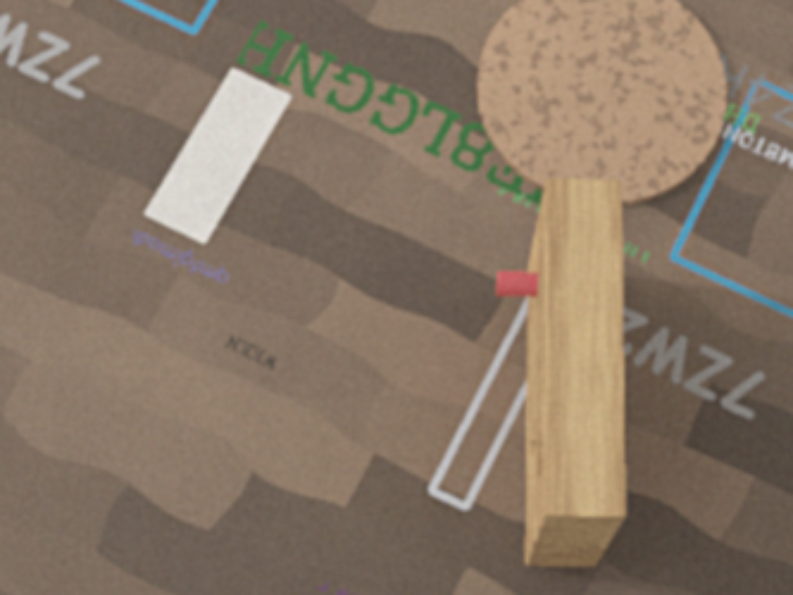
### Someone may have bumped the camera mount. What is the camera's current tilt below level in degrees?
71 degrees

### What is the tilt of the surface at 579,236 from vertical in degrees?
90 degrees

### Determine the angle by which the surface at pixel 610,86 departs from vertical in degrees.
90 degrees

